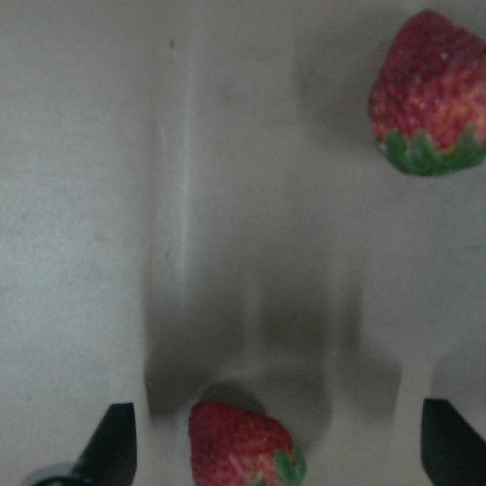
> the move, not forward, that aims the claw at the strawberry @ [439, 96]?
right 1.2 in and up 3.8 in
